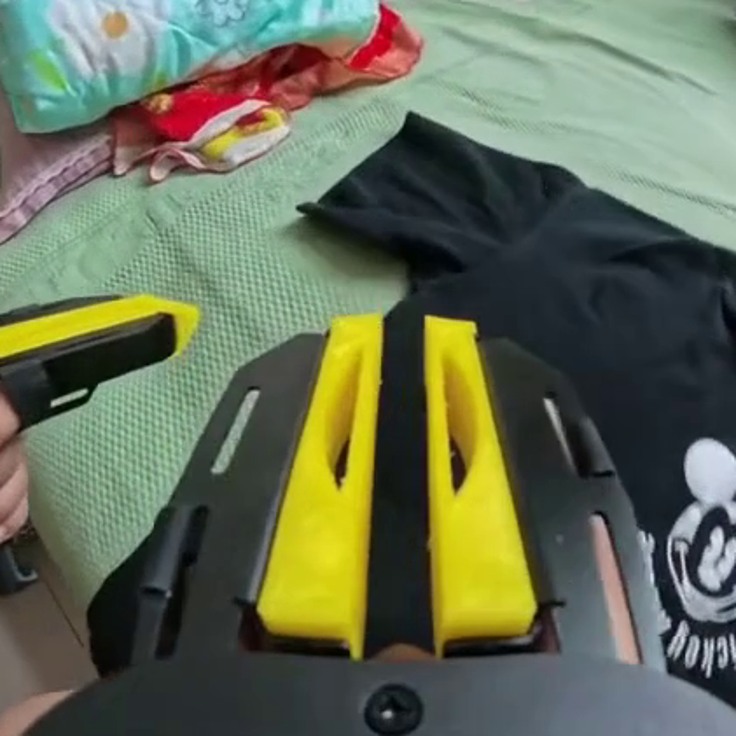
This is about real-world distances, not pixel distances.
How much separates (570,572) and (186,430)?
29.5cm

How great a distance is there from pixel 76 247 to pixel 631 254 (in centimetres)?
47.6

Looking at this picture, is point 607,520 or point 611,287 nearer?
point 607,520

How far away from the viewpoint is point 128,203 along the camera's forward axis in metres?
0.419

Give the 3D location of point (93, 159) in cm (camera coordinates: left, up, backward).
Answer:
(27.9, 20.2, -42.2)

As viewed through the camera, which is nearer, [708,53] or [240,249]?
[240,249]

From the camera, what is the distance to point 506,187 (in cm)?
37.8

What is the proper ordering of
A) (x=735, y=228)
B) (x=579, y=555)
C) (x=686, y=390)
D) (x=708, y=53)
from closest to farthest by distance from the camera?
1. (x=579, y=555)
2. (x=686, y=390)
3. (x=735, y=228)
4. (x=708, y=53)

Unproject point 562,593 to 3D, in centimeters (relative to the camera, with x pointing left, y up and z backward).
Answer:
(-2.6, -3.2, -6.1)

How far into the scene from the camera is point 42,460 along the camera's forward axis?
0.320 m

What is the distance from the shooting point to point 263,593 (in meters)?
0.065

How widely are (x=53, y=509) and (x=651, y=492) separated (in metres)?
0.405

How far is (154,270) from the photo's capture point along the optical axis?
1.251 ft

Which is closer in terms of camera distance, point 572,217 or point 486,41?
point 572,217

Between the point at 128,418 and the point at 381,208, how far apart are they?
0.249 metres

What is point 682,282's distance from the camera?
1.046ft

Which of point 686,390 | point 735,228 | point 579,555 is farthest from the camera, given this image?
point 735,228

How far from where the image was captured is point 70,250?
15.55 inches

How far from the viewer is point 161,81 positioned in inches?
14.99

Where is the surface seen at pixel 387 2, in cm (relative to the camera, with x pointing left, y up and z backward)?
(-1.8, 52.6, -58.6)

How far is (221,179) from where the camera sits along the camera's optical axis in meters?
0.417

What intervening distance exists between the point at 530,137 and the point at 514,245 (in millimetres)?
167

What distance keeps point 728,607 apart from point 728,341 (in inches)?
7.29
